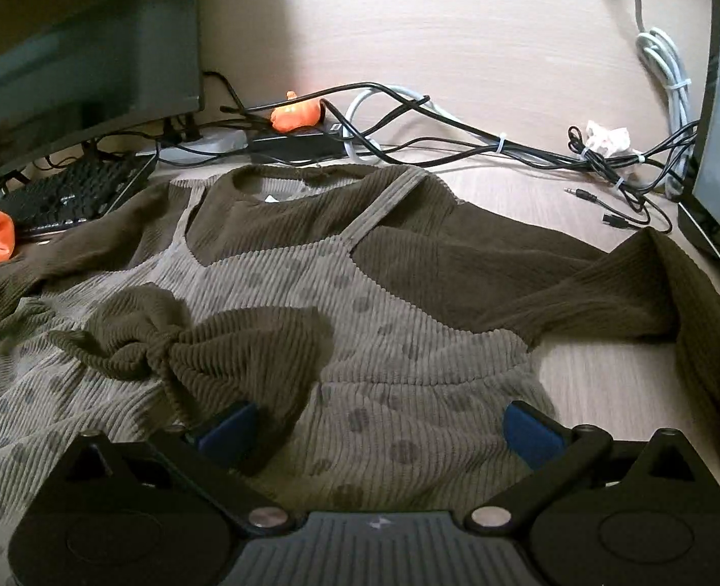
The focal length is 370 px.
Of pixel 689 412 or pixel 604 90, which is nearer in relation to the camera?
pixel 689 412

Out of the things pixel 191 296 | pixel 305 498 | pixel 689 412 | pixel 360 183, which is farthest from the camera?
pixel 360 183

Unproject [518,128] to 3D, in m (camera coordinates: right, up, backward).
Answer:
(0.170, 0.183, -0.365)

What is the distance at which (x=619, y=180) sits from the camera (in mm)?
299

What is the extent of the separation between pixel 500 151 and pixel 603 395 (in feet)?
0.937

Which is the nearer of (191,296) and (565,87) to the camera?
(191,296)

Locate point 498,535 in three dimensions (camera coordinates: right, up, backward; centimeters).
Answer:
(2.2, -3.8, -4.9)

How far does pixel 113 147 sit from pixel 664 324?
72.3 centimetres

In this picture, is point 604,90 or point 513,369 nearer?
point 513,369

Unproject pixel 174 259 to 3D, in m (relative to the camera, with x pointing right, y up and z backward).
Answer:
(-0.127, 0.024, -0.238)

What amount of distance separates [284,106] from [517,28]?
27.1cm

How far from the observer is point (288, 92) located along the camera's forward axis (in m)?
0.429

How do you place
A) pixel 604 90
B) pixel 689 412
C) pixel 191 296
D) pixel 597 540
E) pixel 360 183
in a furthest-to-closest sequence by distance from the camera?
pixel 604 90 > pixel 360 183 > pixel 191 296 > pixel 689 412 > pixel 597 540

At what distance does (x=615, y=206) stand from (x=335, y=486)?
1.128ft

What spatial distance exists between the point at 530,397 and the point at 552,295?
0.064 meters

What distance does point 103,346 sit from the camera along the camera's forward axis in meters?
0.165

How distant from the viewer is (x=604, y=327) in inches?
6.57

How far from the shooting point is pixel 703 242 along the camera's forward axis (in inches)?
9.06

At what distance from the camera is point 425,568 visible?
0.138ft

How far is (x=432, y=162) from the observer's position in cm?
36.3

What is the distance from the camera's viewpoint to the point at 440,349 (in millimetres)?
169

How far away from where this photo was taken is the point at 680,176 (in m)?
0.281

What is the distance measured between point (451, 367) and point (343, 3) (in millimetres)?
407
